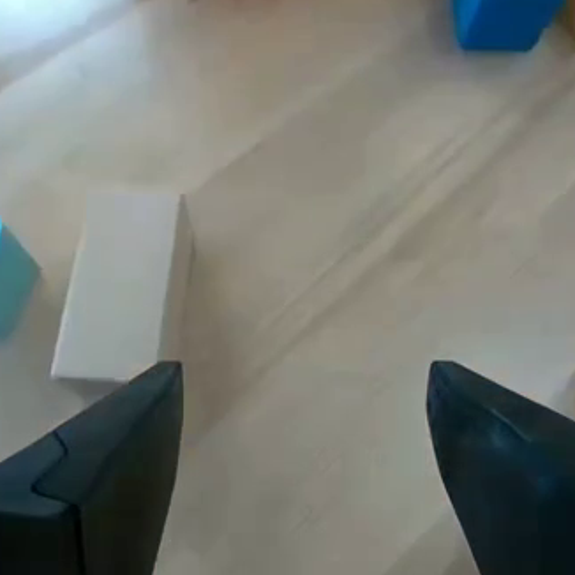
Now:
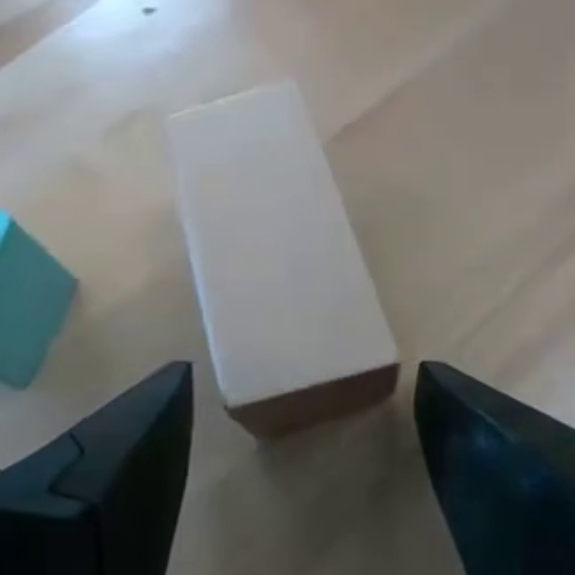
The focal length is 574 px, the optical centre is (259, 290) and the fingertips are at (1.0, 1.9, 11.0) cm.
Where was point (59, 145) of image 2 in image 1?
[22, 169]
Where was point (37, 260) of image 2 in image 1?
[18, 253]
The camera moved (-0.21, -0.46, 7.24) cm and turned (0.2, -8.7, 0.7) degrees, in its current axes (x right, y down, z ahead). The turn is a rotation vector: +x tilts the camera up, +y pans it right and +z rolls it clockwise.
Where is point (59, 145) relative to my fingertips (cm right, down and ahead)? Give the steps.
Same point in image 1: (22, 169)
Lens distortion: small
Corrected for the turn = (22, 169) rotated by (-0.2, 8.7, -0.7) degrees = (117, 179)
Shift in x = 117 - 59 = 58 px
Pixels from centre = 117 - 259 = -142 px
Depth = (focal length × move right - pixels from centre × move ahead) / shift = (574 × (-0.21) - (-142) × 7.24) / 58 = (-120.54 - (-1028.08)) / 58 = 907.54 / 58 = 15.6 cm
Right of the camera = (x - centre x) × depth / focal length = (59 - 259) × 15.6 / 574 = -5.4 cm
Down from the camera = (y - centre y) × depth / focal length = (145 - 290) × 15.6 / 574 = -3.9 cm
Offset = (right, down, depth) - fingertips = (-5.4, -3.9, 15.6) - (1.0, 1.9, 11.0) = (-6.4, -5.8, 4.6) cm
Would closing now pinch that exact spot? no
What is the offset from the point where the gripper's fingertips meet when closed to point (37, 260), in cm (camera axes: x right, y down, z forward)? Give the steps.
Same point in image 1: (18, 253)
Lens distortion: small
Corrected for the turn = (18, 253) rotated by (-0.2, 8.7, -0.7) degrees = (115, 259)
Shift in x = 115 - 37 = 78 px
Pixels from centre = 115 - 259 = -144 px
Depth = (focal length × move right - pixels from centre × move ahead) / shift = (574 × (-0.21) - (-144) × 7.24) / 78 = (-120.54 - (-1042.56)) / 78 = 922.02 / 78 = 11.8 cm
Right of the camera = (x - centre x) × depth / focal length = (37 - 259) × 11.8 / 574 = -4.6 cm
Down from the camera = (y - centre y) × depth / focal length = (260 - 290) × 11.8 / 574 = -0.6 cm
Offset = (right, down, depth) - fingertips = (-4.6, -0.6, 11.8) - (1.0, 1.9, 11.0) = (-5.6, -2.5, 0.8) cm
Would closing now pinch that exact spot? no
